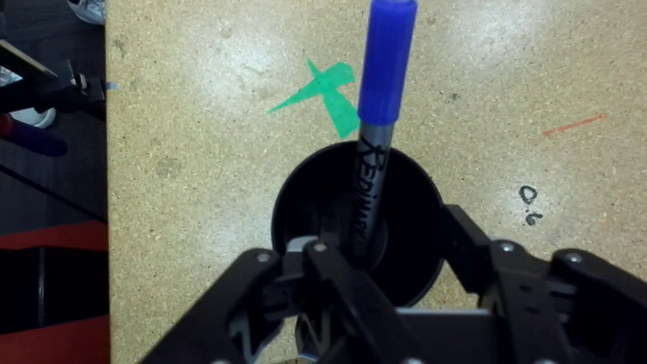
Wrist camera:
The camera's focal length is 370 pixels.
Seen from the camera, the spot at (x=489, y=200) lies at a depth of 27.4 centimeters.
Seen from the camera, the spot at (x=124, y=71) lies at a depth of 30.4 centimeters.
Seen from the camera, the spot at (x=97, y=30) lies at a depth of 116.1 centimeters.
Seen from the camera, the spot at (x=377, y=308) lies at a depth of 8.8 centimeters.
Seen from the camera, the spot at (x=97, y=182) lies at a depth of 104.0 centimeters.
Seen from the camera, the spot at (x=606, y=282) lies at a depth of 10.5 centimeters.
